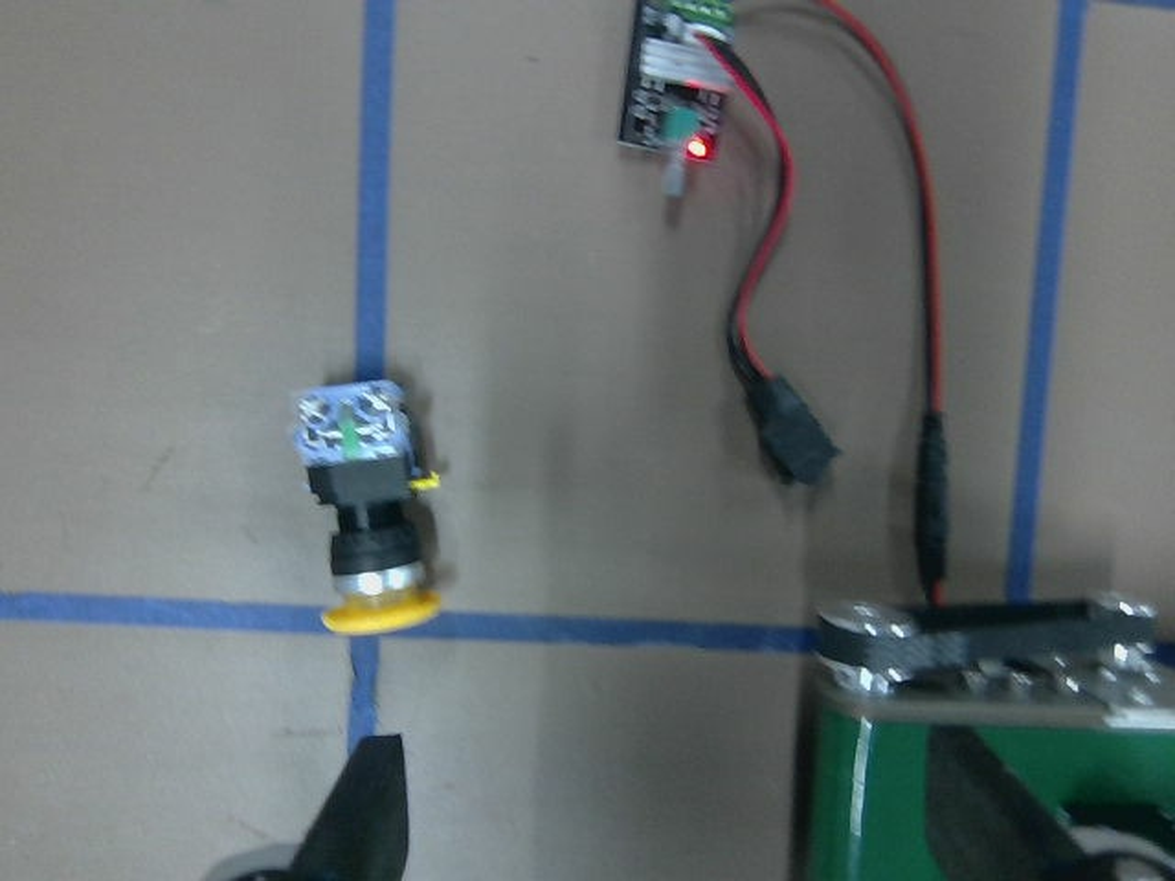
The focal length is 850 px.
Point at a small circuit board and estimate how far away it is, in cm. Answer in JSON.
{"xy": [674, 83], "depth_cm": 28.6}
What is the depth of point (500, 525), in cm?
30.1
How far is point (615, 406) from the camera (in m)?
0.301
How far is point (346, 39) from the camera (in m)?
0.283
